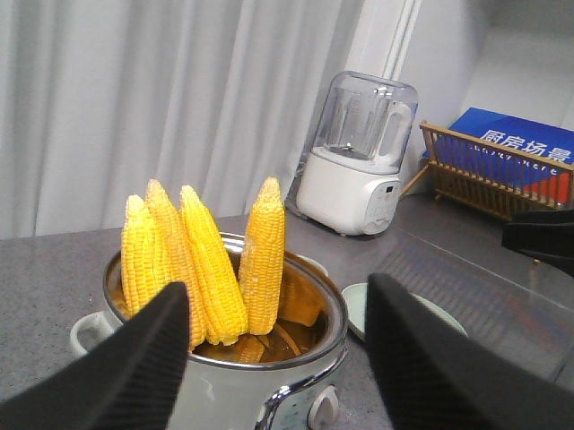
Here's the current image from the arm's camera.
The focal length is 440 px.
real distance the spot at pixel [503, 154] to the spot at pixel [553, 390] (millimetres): 1390
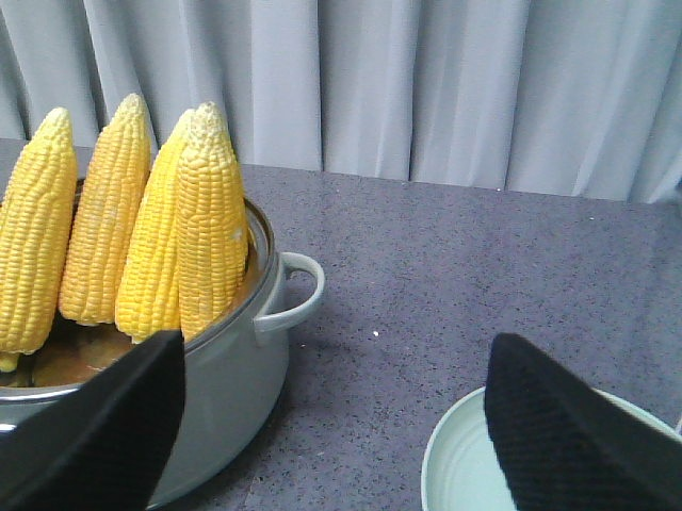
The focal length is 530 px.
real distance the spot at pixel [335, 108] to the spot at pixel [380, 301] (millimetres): 307
